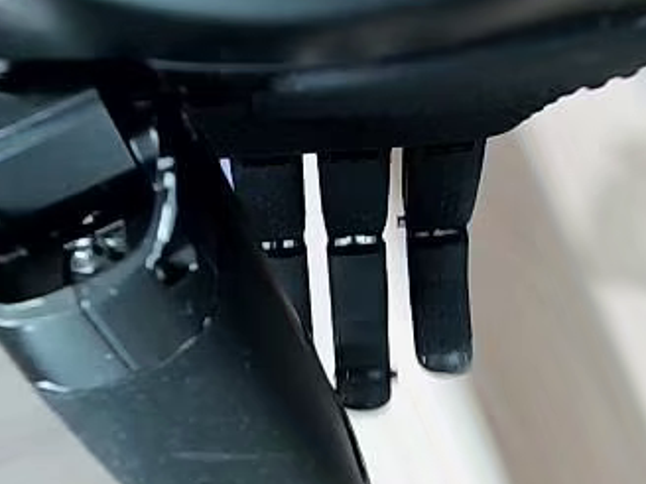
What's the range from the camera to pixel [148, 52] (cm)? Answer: Close to 5.3 centimeters.
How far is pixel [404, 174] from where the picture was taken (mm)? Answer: Pixel [404, 174] sits about 141 millimeters away.
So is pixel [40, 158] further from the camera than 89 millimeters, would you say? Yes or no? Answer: no
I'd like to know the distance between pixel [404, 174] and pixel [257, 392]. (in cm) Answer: My estimate is 8.4 centimeters.
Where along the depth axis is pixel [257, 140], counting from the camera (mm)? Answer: Looks like 74 millimeters.
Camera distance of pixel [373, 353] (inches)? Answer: Pixel [373, 353] sits about 6.1 inches away.
